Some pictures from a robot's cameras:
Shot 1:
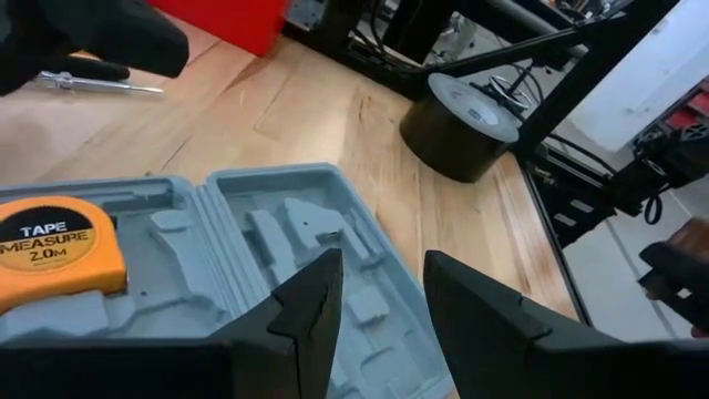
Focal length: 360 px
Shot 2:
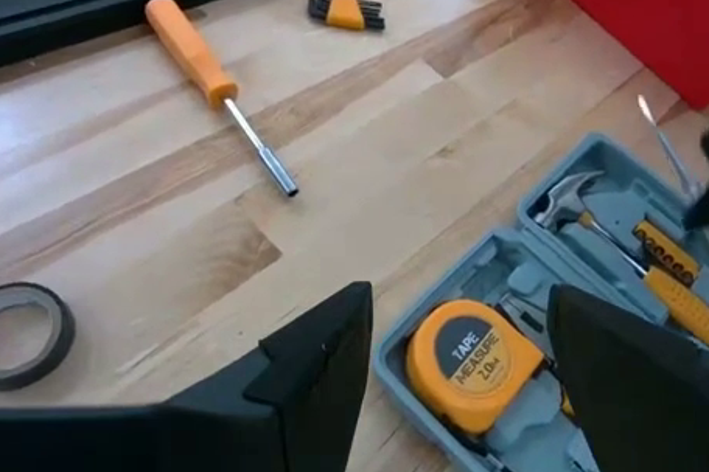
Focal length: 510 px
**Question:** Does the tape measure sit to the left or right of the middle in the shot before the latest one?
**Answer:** left

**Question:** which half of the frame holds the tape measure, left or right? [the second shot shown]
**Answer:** right

